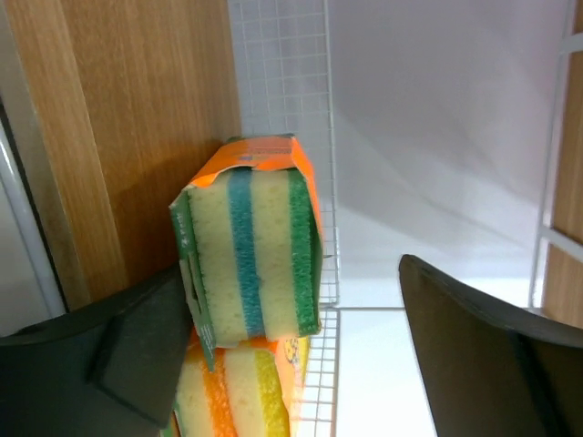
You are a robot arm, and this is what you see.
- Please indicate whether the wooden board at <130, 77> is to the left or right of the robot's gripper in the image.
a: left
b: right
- a
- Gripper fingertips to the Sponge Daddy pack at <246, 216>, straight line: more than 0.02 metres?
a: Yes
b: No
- a
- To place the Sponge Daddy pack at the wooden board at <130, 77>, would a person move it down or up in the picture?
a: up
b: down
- a
